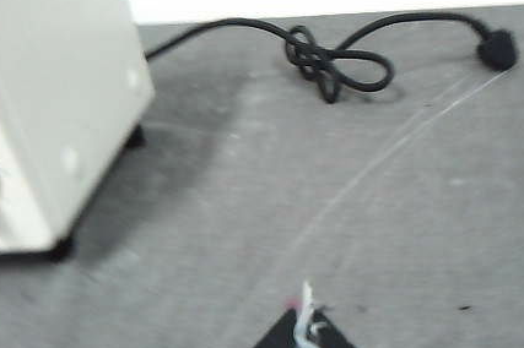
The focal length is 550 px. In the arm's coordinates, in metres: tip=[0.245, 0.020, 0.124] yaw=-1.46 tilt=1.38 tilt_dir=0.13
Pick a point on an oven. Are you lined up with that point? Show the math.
Oven: at (15, 69)
Spot straight below the gripper: below the picture
Offset right in the picture ≈ -0.143 m
Offset up in the picture ≈ 0.175 m
Picture right, in the arm's axes = (cos(yaw), sin(yaw)) = (cos(-1.46), sin(-1.46)) = (0.111, -0.994)
Picture up, in the arm's axes = (-sin(yaw), cos(yaw)) = (0.994, 0.111)
Move = offset right × picture right + offset up × picture up = -0.143 × (0.111, -0.994) + 0.175 × (0.994, 0.111) = (0.158, 0.162) m
New position = tip + move = (0.245, 0.020) + (0.158, 0.162) = (0.403, 0.182) m
Distance to move = √(0.158² + 0.162²) = 0.226 m
Lined up (within 0.02 m)? 0.226 ≥ 0.02, so no
